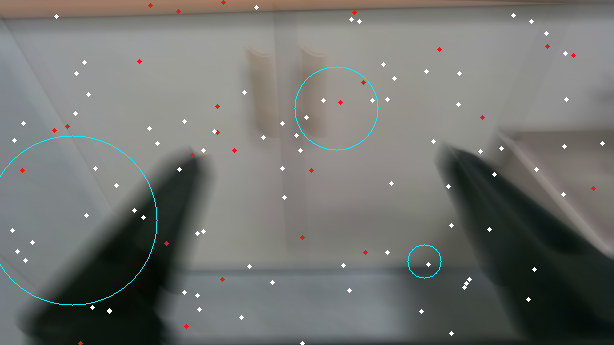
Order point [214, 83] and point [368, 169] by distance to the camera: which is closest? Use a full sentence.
For point [214, 83] versus point [368, 169], closer to the camera is point [214, 83].
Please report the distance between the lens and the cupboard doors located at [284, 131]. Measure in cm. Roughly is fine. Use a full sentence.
The cupboard doors located at [284, 131] appears at a camera distance of 57 centimetres.
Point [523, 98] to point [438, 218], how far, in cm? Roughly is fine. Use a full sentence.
The distance of point [523, 98] from point [438, 218] is about 32 centimetres.
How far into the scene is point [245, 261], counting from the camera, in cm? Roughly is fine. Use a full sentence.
The camera is separated from point [245, 261] by 84 centimetres.
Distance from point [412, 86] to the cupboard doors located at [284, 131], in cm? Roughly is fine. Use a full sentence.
The direct distance between the cupboard doors located at [284, 131] and point [412, 86] works out to 23 centimetres.
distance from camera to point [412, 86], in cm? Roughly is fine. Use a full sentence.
In this image, the depth of point [412, 86] is roughly 53 centimetres.
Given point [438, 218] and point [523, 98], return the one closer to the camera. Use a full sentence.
In the comparison between point [438, 218] and point [523, 98], the closer to the camera is point [523, 98].
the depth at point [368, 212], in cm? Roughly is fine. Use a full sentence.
From the lens, point [368, 212] is about 73 centimetres away.
